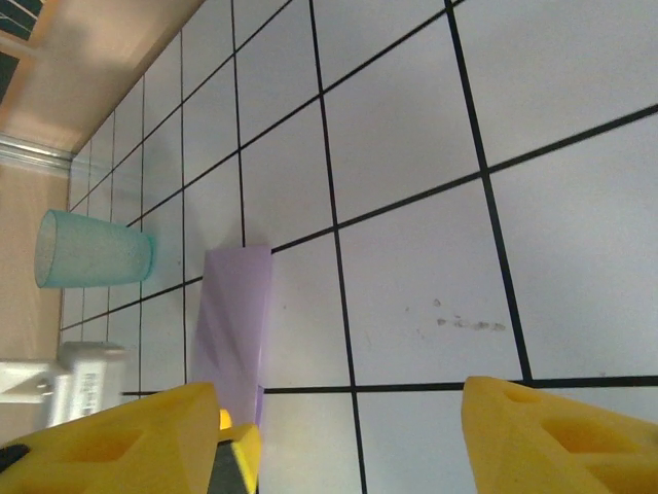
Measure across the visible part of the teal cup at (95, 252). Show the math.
Physical size ≈ 6.8 cm
Opposite edges: (93, 287), (97, 219)
Apparent size = sqrt((97 - 93)^2 + (287 - 219)^2) = 68 px
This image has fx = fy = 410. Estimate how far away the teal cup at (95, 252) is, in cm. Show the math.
Depth = focal length * physical size / apparent size = 410 * 6.8 / 68 = 41.0 cm
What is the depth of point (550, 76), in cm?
18.3
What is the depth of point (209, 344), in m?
0.349
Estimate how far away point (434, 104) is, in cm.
22.3
